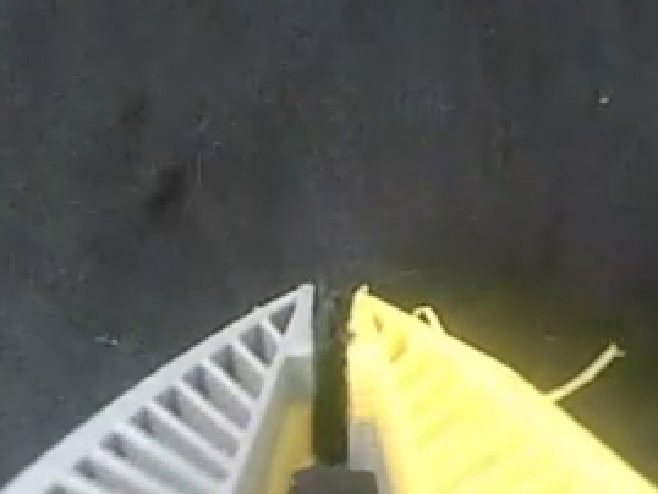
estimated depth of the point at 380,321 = 119 mm
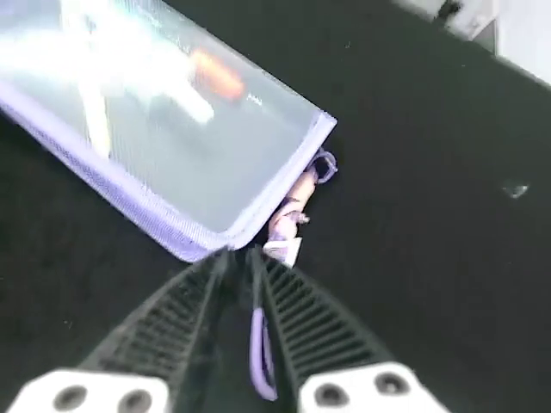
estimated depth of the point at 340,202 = 262 mm
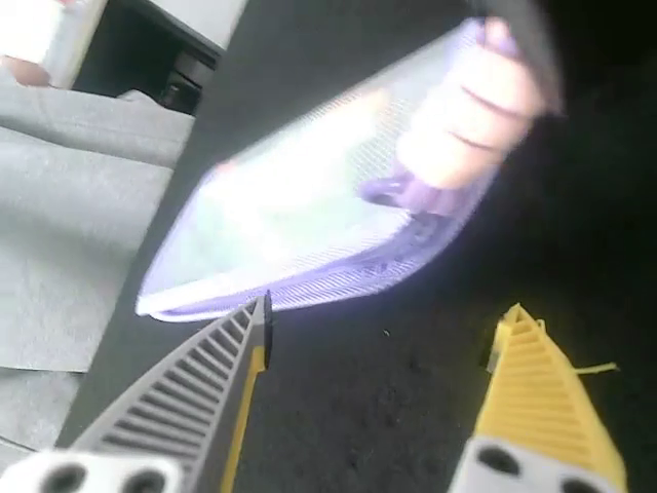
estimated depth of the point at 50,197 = 575 mm
